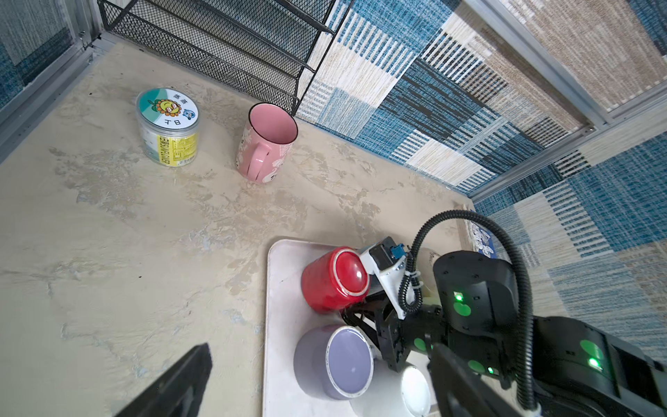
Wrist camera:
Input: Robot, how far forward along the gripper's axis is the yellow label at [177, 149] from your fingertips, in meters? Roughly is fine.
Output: ~0.31 m
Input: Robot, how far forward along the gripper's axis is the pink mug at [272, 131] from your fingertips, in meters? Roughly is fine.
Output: ~0.40 m
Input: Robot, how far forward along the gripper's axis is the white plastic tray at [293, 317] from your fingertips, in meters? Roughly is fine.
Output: ~0.20 m
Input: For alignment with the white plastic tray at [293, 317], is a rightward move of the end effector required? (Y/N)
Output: N
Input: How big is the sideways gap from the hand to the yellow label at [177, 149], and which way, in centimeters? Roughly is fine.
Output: left 22 cm
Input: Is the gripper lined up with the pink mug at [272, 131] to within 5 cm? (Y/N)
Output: N
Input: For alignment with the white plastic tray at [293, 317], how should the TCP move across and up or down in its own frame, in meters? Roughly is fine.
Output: left 0.04 m and down 0.24 m
